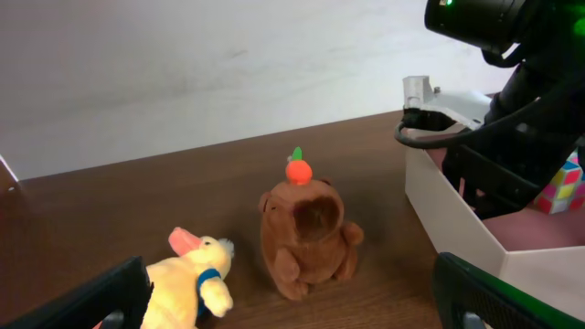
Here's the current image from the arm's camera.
When the yellow duck plush at pixel (187,275) is moved to the box at pixel (541,266), does it go right or left in the photo?
right
Along the camera's depth axis, is the box at pixel (541,266) farther or closer than the yellow duck plush at pixel (187,275)?
closer
Considering only vertical motion in the image, which direction moves the gripper away from the yellow duck plush at pixel (187,275)?
up
